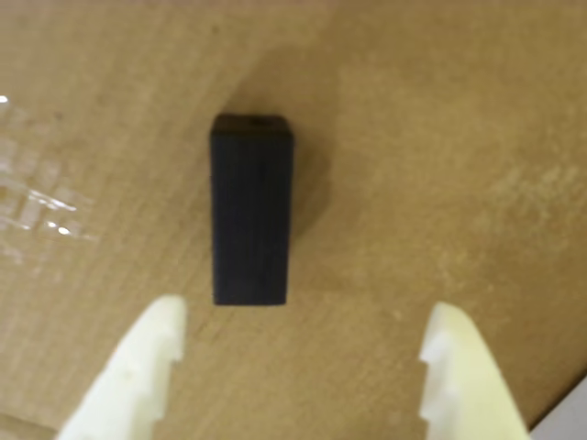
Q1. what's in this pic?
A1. A black rectangular block on a brown cardboard-like surface, with two pale gripper fingers reaching in from the bottom.

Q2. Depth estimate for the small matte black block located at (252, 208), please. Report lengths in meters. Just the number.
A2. 0.17

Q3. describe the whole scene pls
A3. A dark rectangular block sits on a tan, slightly scuffed surface, with two blurry off-white gripper fingers at the bottom of the frame. There are shiny glare spots on the left, and a light grey edge shows in the bottom right corner. The block is not being held.

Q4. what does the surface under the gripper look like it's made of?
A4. It looks like brown cardboard.

